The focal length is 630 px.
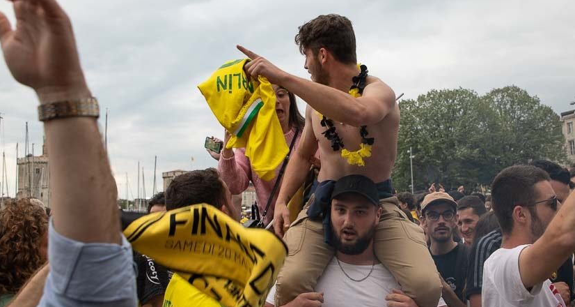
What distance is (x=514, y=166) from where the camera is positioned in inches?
171

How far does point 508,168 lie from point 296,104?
1.88m

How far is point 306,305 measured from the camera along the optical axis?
3.94 metres

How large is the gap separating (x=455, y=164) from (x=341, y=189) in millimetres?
59149

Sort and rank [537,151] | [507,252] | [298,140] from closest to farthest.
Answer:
1. [507,252]
2. [298,140]
3. [537,151]

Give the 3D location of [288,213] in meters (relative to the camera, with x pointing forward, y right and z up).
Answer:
(4.58, 0.01, -0.43)

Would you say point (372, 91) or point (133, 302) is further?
point (372, 91)

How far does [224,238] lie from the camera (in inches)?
87.0

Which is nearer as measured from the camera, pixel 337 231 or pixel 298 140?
pixel 337 231

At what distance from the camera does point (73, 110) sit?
58.0 inches

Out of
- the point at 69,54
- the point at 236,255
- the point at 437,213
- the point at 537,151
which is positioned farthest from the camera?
the point at 537,151

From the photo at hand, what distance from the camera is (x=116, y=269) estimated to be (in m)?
1.57

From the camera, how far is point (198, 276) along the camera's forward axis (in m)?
2.29

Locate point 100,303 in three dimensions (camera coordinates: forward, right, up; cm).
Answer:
(157, -46, -37)

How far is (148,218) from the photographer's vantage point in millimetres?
2275

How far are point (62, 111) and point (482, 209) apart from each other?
23.1 feet

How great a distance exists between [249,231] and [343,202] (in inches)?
78.2

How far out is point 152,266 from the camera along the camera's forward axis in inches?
181

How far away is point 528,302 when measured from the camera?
11.8 feet

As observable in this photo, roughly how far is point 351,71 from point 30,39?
9.50 ft

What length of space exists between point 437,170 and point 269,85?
59.1 m

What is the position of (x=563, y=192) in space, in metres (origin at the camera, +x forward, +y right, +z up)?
(6.70, 2.97, -0.42)

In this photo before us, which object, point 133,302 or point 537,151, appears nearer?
point 133,302
